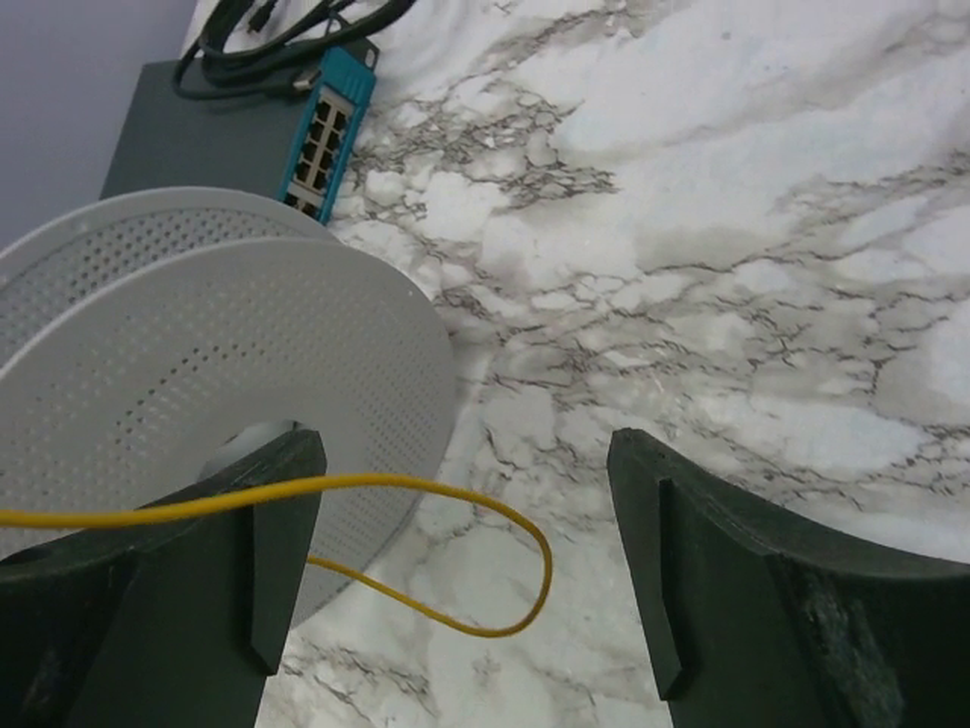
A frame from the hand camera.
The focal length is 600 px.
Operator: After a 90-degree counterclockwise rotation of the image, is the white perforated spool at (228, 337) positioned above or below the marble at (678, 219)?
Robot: below
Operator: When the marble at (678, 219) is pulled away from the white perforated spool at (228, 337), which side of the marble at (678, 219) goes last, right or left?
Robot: left
